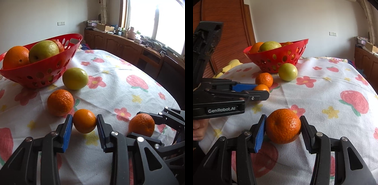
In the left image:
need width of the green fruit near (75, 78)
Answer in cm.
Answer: Just about 5.5cm.
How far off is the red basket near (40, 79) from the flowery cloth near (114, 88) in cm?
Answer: Close to 17.0cm.
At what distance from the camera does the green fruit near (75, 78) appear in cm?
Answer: About 17.0cm.
